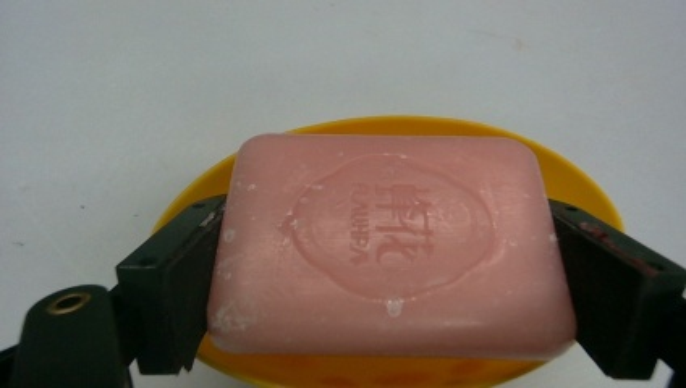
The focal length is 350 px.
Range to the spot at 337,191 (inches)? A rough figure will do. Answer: 3 inches
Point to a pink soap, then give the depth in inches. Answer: 389,246, 3 inches
